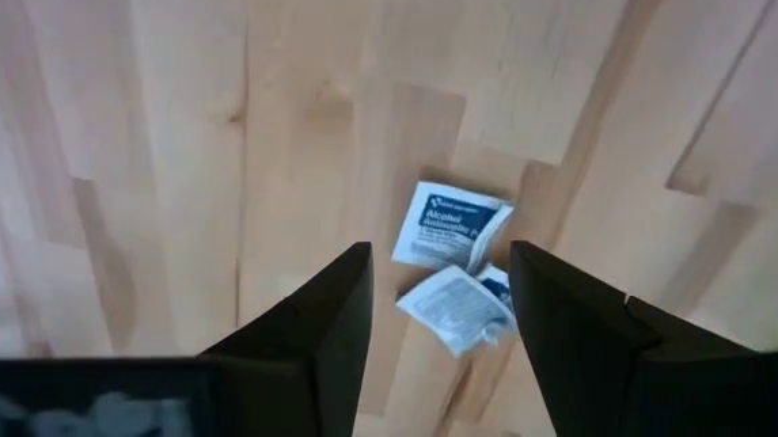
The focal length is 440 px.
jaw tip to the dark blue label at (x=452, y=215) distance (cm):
9
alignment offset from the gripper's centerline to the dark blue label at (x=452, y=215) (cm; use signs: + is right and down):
(1, 2)
